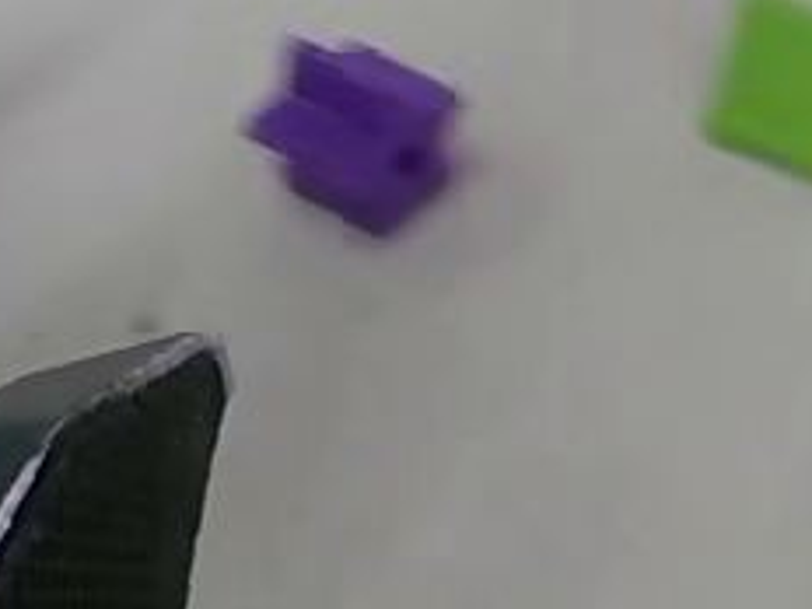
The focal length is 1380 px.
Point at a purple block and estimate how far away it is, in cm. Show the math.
Location: (362, 120)
Edges: (280, 93), (444, 178)
Size in pixels = sqrt((444 - 280)^2 + (178 - 93)^2) = 185 px
Physical size ≈ 3.7 cm
Distance = focal length * physical size / size in pixels = 1380 * 3.7 / 185 = 27.6 cm
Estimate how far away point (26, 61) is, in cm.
31.3
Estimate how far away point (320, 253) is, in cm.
26.1
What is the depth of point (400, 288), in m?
0.252
